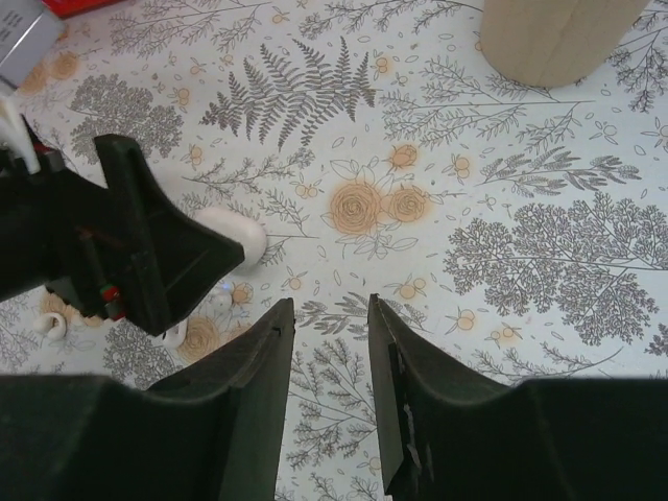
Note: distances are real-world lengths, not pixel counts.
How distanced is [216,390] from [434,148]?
11.49 inches

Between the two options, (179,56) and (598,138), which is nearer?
(598,138)

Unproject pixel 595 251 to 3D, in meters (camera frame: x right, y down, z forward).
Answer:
(0.185, -0.003, 0.289)

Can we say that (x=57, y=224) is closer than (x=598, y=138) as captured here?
Yes

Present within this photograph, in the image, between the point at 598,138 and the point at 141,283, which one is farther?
the point at 598,138

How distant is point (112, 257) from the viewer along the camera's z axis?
0.20 metres

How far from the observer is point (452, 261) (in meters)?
0.31

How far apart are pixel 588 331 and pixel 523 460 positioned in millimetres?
298

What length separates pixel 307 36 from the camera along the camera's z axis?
0.35 meters

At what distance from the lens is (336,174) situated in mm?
335

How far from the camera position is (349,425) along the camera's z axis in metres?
0.31

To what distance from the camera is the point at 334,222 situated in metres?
0.33

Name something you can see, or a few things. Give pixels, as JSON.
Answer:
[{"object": "case", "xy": [238, 233]}]

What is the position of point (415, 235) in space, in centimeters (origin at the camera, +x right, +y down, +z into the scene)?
(6.3, -1.5, 31.6)

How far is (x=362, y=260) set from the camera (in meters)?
0.32

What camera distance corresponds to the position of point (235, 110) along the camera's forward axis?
14.23 inches

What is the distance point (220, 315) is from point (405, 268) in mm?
157

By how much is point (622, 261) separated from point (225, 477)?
312 millimetres
